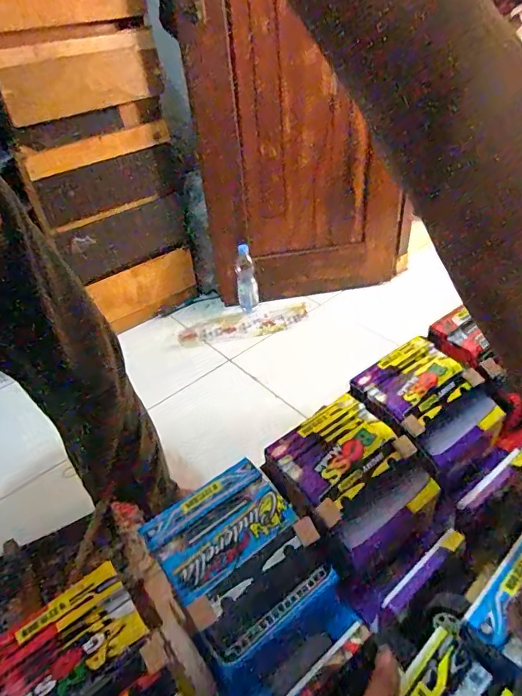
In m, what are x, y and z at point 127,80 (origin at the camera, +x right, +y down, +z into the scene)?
(-0.317, -0.635, 1.091)

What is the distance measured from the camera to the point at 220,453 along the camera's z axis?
125.2 centimetres

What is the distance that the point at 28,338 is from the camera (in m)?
0.59

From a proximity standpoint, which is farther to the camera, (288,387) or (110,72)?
(288,387)

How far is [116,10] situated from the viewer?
3.436ft

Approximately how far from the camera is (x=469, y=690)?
0.35 m

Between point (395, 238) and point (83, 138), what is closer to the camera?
point (83, 138)

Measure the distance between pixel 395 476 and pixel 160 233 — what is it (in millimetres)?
1089

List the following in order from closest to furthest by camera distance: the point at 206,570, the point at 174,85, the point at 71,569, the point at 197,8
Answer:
1. the point at 206,570
2. the point at 71,569
3. the point at 197,8
4. the point at 174,85

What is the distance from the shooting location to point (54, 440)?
1442 millimetres

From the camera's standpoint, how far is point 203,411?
4.269ft

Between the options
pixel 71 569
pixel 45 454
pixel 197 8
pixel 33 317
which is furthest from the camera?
pixel 45 454

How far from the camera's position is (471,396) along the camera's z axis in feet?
1.98

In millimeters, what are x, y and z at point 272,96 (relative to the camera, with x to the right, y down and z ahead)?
(29, -641, 1172)

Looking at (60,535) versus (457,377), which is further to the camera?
(60,535)

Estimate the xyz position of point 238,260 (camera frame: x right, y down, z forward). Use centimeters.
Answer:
(-7.0, -27.4, 143.4)

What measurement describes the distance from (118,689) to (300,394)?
0.98m

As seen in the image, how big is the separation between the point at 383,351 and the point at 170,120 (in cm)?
88.3

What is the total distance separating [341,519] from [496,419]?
0.26 m

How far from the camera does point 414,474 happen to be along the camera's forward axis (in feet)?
1.70

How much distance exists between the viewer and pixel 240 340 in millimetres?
1427

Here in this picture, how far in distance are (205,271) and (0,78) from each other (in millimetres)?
738

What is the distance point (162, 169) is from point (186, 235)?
21.7 centimetres
